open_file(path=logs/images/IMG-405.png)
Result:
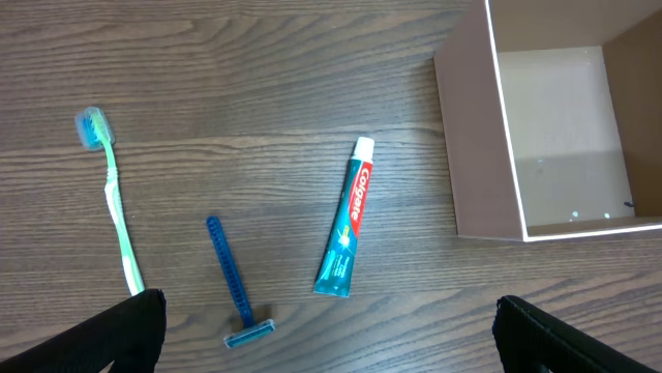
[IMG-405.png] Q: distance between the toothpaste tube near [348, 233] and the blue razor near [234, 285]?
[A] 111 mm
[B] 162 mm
[A]
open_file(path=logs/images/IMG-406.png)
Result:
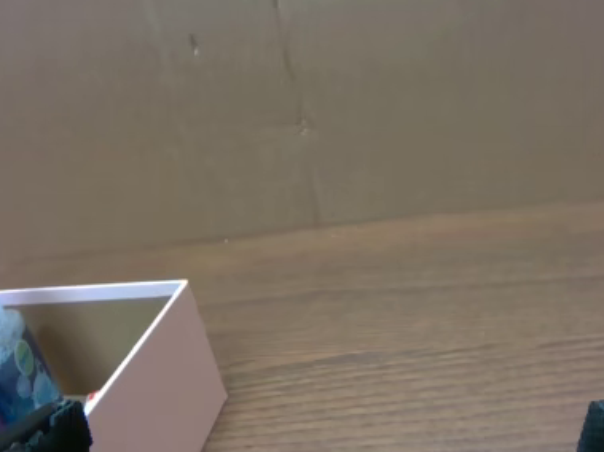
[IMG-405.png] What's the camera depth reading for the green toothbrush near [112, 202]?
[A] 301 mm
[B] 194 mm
[A]
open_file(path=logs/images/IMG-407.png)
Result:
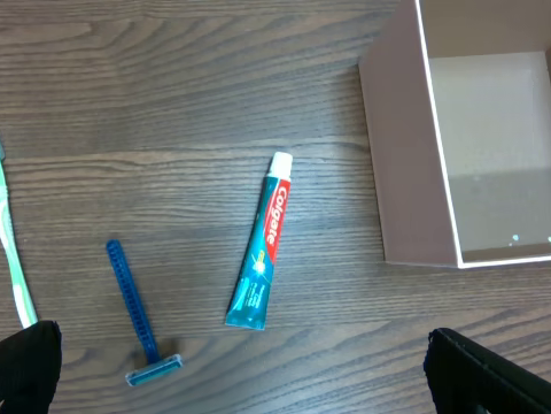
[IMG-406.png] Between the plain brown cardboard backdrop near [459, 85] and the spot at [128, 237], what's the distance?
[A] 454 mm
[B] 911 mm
[A]
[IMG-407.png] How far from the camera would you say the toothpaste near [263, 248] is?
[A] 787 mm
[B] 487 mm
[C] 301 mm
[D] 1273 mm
[C]
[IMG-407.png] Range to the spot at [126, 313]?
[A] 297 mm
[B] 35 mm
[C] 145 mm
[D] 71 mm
[A]
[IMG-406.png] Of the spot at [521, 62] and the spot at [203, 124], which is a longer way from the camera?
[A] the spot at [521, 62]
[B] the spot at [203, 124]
[B]
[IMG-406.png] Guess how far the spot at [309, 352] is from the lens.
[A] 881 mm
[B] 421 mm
[B]
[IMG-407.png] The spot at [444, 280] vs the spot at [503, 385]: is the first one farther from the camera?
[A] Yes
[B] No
[A]
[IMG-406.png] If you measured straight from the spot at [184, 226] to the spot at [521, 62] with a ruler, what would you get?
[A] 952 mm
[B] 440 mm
[B]
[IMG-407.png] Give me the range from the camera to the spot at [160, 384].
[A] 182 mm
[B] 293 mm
[B]
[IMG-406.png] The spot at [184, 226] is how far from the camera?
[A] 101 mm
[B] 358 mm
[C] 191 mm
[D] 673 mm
[D]
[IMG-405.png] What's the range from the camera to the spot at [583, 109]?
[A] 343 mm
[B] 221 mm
[A]
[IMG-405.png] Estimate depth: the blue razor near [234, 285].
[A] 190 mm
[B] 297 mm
[B]
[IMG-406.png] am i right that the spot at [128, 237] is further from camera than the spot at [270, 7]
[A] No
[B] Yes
[B]
